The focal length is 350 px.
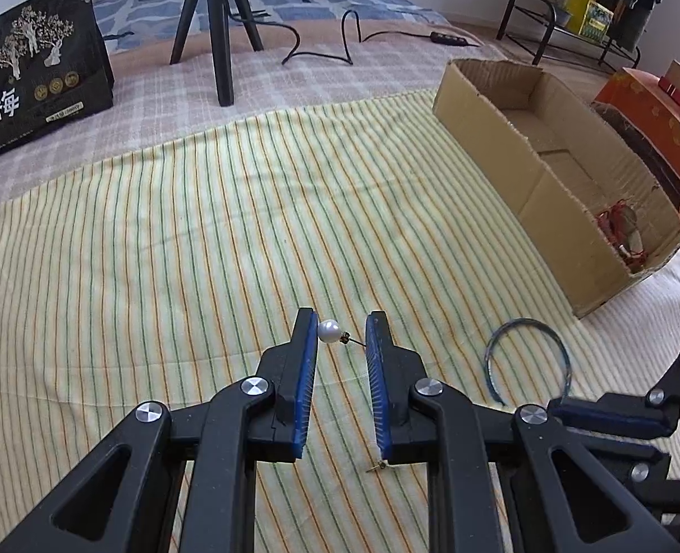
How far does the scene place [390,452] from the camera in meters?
0.07

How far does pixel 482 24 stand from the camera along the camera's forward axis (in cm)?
155.0

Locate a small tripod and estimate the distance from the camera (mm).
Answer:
[217,18], 244 mm

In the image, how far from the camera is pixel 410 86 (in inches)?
13.49

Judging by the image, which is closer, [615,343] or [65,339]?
[65,339]

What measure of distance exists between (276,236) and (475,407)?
167 millimetres

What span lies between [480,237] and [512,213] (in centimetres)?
4.8

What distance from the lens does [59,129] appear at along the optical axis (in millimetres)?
245

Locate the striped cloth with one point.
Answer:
(169, 243)

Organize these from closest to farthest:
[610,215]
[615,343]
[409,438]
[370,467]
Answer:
[409,438] < [370,467] < [615,343] < [610,215]

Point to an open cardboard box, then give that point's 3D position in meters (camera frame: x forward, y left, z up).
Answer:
[506,154], at (0.233, -0.129, 0.091)

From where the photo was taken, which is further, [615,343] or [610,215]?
[610,215]

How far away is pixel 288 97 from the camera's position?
29.6 cm

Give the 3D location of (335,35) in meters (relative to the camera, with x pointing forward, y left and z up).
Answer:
(0.397, 0.006, 0.333)

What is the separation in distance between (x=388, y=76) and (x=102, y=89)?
321mm

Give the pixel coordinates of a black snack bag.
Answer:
[20, 68]

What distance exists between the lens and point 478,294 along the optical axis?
21.1 centimetres

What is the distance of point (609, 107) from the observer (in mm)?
1096

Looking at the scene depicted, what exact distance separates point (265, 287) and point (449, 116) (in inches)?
9.04

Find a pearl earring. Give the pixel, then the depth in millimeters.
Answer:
[330,330], 124 millimeters

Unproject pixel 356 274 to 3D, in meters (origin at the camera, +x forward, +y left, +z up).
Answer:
(0.207, -0.010, 0.001)

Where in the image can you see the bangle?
[488, 360]

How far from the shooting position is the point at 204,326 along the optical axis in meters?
0.18
